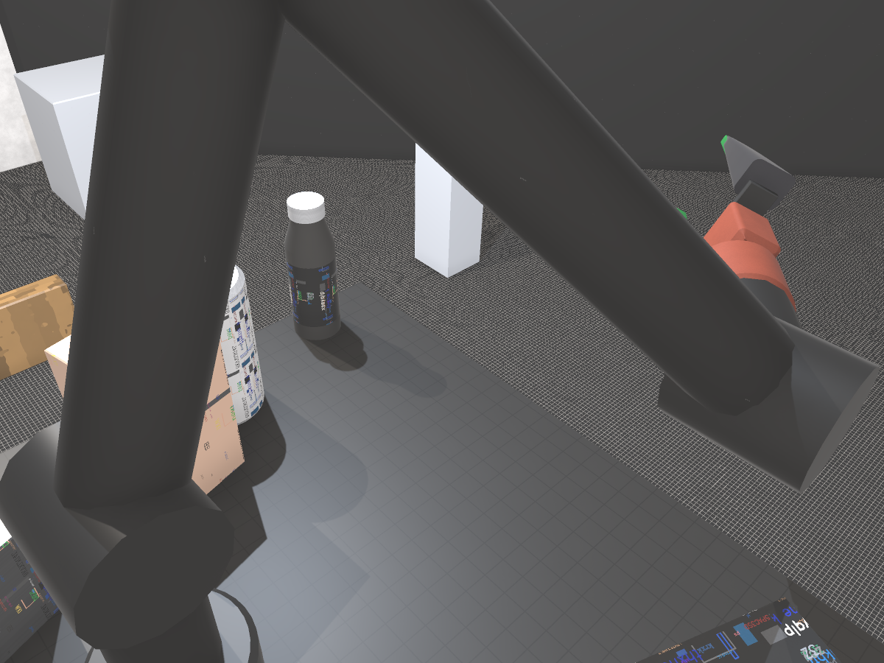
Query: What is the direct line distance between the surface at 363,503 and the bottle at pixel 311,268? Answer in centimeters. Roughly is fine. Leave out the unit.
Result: 20
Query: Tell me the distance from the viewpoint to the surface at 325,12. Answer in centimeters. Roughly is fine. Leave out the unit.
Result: 24
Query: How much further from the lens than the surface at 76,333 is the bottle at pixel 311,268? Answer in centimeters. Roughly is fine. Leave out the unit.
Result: 35
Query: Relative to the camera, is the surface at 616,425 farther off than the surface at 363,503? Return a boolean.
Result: true
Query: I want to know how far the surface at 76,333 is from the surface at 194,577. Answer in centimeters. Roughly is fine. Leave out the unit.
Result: 12
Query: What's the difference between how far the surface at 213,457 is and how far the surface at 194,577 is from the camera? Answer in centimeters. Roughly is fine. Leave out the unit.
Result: 20
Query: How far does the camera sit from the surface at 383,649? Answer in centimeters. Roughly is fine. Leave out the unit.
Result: 44
